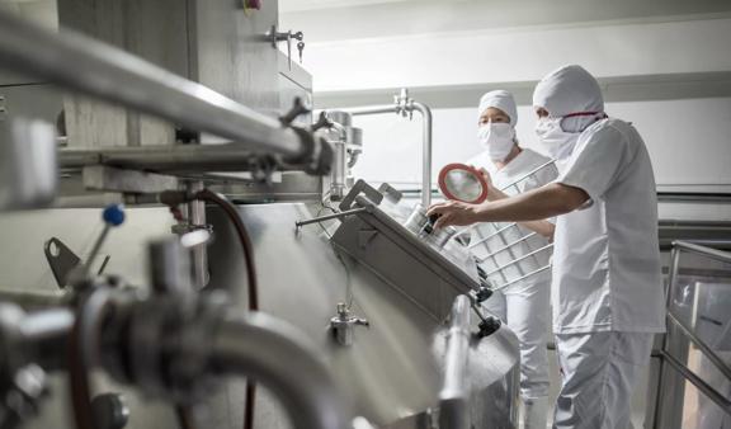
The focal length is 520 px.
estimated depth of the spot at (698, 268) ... 2.26 metres.
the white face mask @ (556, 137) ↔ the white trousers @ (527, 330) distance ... 0.98 metres.
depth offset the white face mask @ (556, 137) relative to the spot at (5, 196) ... 1.03 metres.
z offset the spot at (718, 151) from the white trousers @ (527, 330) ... 0.35 metres.
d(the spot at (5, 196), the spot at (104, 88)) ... 0.16 metres.
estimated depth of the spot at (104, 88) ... 0.55 metres.
